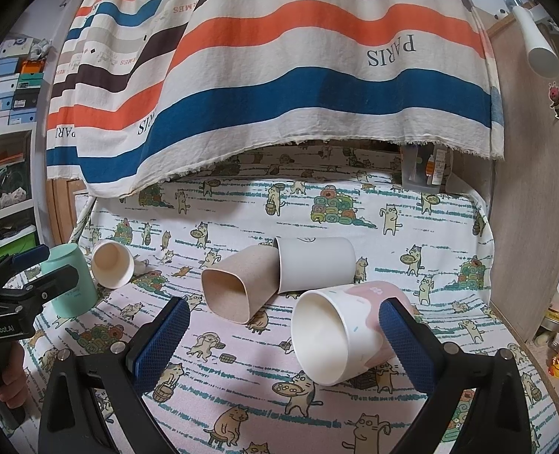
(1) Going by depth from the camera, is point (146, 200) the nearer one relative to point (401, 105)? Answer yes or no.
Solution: no
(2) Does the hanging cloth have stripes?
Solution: Yes, it does.
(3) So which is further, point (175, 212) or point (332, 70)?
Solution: Point (175, 212).
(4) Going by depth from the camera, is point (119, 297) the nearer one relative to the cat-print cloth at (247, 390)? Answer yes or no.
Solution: no
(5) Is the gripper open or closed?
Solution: The gripper is open.
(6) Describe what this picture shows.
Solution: Several cup-like or cylindrical objects in white, pinkish, beige and green lie or stand on a cloth printed with cats, below a hanging striped cloth, with dark gripper fingers in the foreground.
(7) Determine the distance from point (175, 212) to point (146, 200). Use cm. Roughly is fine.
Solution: Roughly 9 cm in a straight line.
